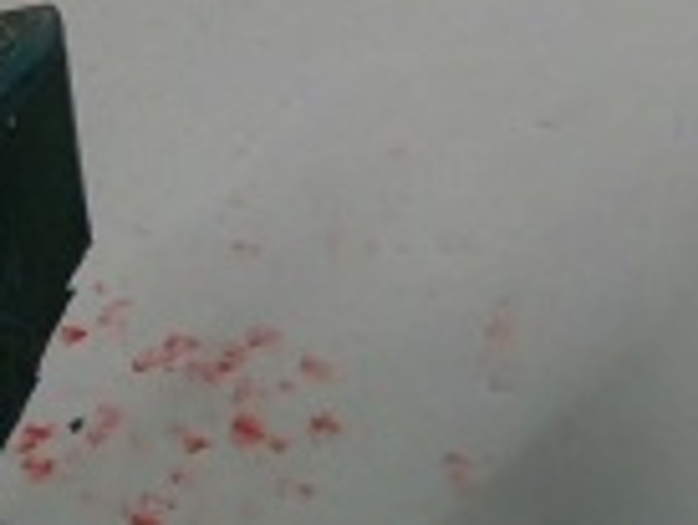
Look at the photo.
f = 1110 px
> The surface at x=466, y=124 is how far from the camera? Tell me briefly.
It's roughly 16.2 centimeters from the lens.
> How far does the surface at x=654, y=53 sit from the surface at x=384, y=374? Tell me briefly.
My estimate is 6.2 centimeters.
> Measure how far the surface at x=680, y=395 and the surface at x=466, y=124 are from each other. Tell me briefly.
Best guess: 5.0 centimeters.
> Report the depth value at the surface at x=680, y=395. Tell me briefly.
That's 13.7 centimeters.
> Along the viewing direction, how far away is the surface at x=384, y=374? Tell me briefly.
Estimated at 14.8 centimeters.
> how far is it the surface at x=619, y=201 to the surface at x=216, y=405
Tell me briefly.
Looks like 6.1 centimeters.
